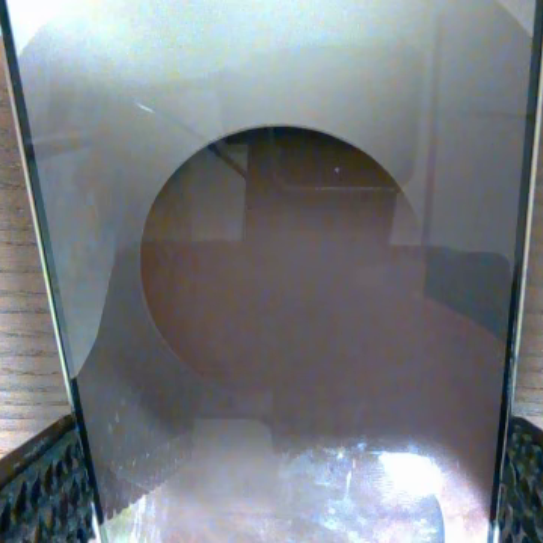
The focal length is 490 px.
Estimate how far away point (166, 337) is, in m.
0.084
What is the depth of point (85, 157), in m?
0.074
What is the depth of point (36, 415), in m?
0.096
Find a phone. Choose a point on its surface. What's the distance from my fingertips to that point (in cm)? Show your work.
Where the fingertips would meet: at (299, 445), depth ≈ 9.5 cm
Phone: at (278, 145), depth ≈ 7.4 cm
Forward = object depth - fingertip depth = 7.4 - 9.5 = -2.1 cm
Right of the fingertips ≈ -0.3 cm
Down from the fingertips ≈ -5.3 cm
Straight-line distance = √(forward² + right² + down²) = √((-2.1)² + (-0.3)² + (-5.3)²) = 5.7 cm
